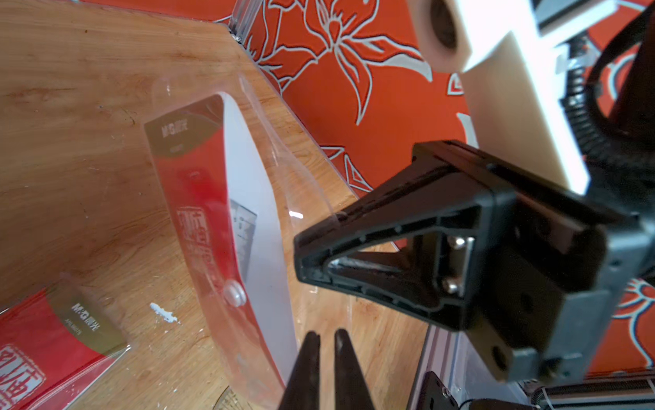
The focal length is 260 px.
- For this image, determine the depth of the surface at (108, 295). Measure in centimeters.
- Maybe 23.8 cm.
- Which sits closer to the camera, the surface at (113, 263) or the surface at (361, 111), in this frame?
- Pretty sure it's the surface at (113, 263).
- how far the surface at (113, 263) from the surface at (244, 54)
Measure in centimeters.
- Straight line: 46.6 cm.
